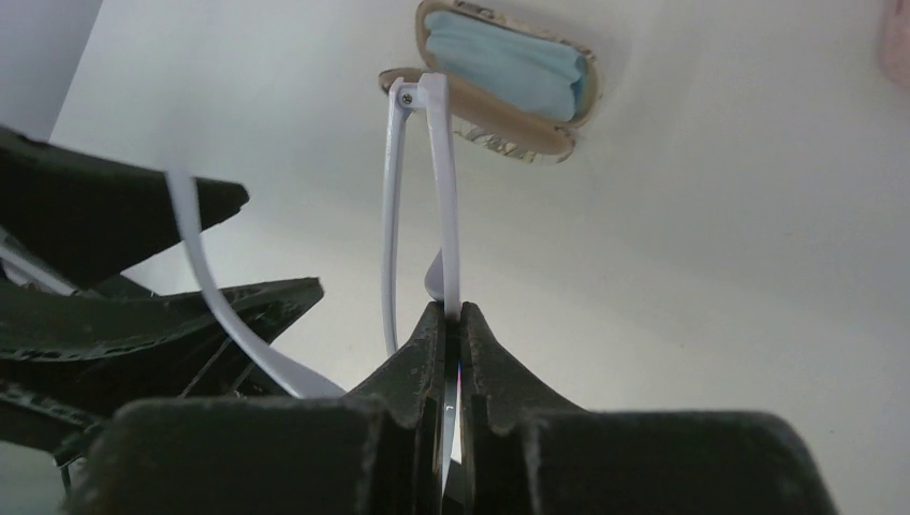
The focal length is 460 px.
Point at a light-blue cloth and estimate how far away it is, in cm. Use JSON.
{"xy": [529, 69], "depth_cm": 32.4}
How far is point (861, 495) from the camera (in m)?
0.258
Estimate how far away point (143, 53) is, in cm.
51.8
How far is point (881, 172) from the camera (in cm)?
27.5
